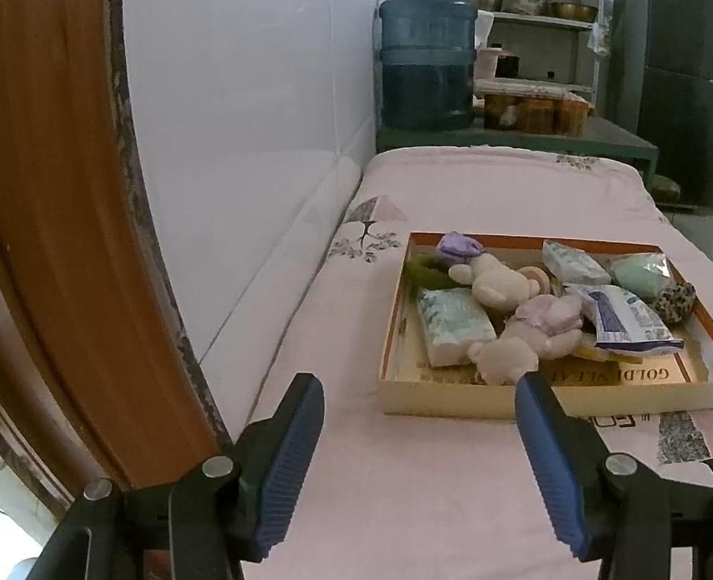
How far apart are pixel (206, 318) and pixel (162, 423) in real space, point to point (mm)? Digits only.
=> 75
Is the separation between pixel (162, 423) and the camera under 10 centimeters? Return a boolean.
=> False
